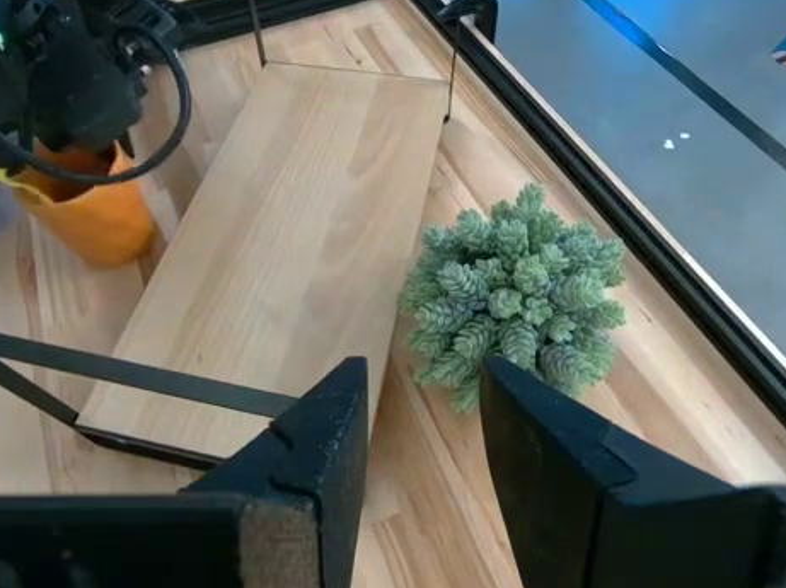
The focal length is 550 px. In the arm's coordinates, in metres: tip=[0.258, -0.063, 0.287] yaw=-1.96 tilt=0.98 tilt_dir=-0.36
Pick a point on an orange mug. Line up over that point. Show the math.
Orange mug: at (96, 215)
Where the gripper would land: (414, 583)
Offset right in the picture ≈ -0.243 m
Offset up in the picture ≈ 0.246 m
Picture right, in the arm's axes = (cos(yaw), sin(yaw)) = (cos(-1.96), sin(-1.96)) = (-0.379, -0.925)
Picture up, in the arm's axes = (-sin(yaw), cos(yaw)) = (0.925, -0.379)
Move = offset right * picture right + offset up * picture up = -0.243 * (-0.379, -0.925) + 0.246 * (0.925, -0.379) = (0.320, 0.132) m
Target = tip + move = (0.258, -0.063) + (0.320, 0.132) = (0.578, 0.069) m
Distance to move = sqrt(0.320^2 + 0.132^2) = 0.346 m
Already lined up (within 0.02 m)? 0.346 >= 0.02, so no
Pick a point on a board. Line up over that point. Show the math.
Board: at (270, 297)
Where the gripper would land: (414, 583)
Offset right in the picture ≈ -0.104 m
Offset up in the picture ≈ 0.187 m
Picture right, in the arm's axes = (cos(yaw), sin(yaw)) = (cos(-1.96), sin(-1.96)) = (-0.379, -0.925)
Picture up, in the arm's axes = (-sin(yaw), cos(yaw)) = (0.925, -0.379)
Move = offset right * picture right + offset up * picture up = -0.104 * (-0.379, -0.925) + 0.187 * (0.925, -0.379) = (0.212, 0.025) m
Target = tip + move = (0.258, -0.063) + (0.212, 0.025) = (0.470, -0.038) m
Distance to move = sqrt(0.212^2 + 0.025^2) = 0.213 m
Already lined up (within 0.02 m)? 0.213 >= 0.02, so no
